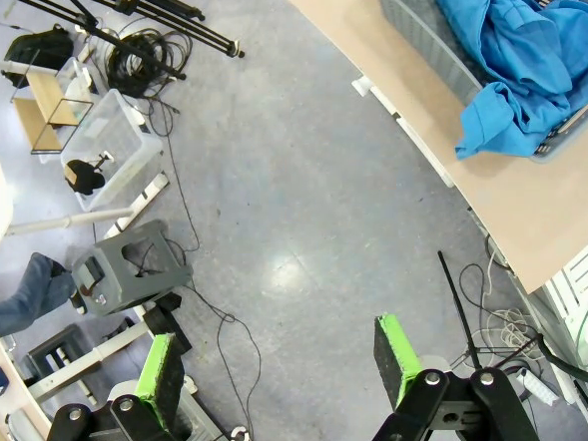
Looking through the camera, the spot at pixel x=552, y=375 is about 118.3 cm away.
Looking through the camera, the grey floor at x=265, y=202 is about 147.7 cm away.
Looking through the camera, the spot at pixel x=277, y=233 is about 148.0 cm away.
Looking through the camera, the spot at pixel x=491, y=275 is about 125.0 cm away.
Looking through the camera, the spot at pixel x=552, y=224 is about 42.6 cm away.
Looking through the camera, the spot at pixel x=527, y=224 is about 43.8 cm away.
